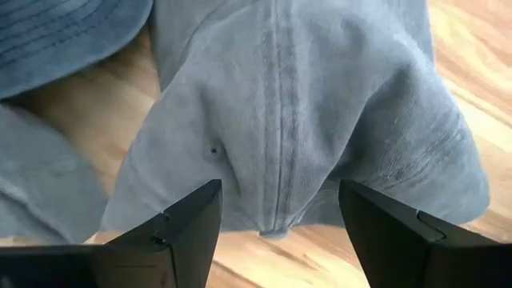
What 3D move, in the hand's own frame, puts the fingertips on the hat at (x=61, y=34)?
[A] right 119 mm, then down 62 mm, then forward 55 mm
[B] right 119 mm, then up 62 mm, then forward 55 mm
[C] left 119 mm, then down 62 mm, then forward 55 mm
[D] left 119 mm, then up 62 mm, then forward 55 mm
D

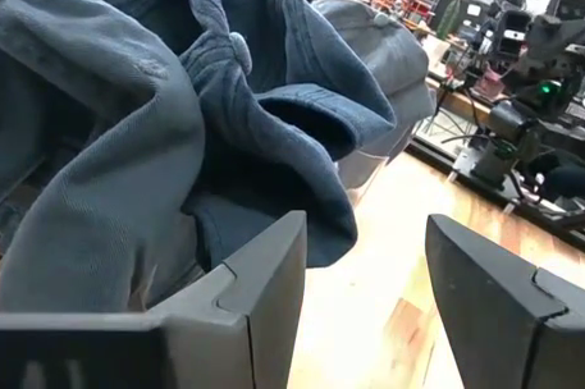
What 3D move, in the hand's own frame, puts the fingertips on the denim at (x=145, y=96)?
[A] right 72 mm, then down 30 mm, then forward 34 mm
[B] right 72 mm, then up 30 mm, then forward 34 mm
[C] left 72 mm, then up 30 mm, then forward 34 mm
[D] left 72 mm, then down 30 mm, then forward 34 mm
C

